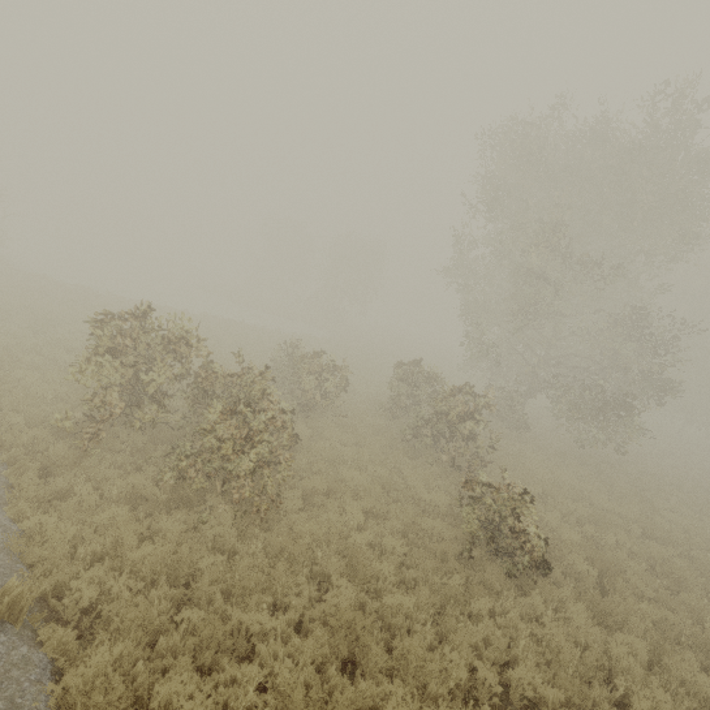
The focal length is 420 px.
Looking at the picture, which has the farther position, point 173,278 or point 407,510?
point 173,278

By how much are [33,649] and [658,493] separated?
21083mm

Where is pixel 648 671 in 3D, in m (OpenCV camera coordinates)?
(5.23, 5.63, 7.61)

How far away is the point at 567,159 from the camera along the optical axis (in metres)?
20.2

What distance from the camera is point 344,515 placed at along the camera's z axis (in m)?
9.20

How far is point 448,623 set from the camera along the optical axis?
23.3ft

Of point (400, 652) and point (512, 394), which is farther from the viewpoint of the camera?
point (512, 394)

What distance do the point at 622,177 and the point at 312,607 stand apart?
22145 mm

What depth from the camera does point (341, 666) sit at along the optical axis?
626cm

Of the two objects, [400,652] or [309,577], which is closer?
[400,652]

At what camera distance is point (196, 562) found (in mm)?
7105

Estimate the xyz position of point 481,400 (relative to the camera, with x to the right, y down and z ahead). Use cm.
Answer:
(424, 151, 1398)

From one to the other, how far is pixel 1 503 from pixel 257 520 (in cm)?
412

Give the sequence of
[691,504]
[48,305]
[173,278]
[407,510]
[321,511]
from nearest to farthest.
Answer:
[321,511] → [407,510] → [691,504] → [48,305] → [173,278]

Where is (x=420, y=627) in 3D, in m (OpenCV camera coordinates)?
(1.08, 4.47, 7.06)

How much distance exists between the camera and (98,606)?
19.0ft

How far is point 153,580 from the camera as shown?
6.60m

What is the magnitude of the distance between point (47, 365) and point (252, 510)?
937cm

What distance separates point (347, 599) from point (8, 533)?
16.6 ft

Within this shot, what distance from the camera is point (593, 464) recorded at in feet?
66.4

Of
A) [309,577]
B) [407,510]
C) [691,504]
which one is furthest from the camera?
[691,504]
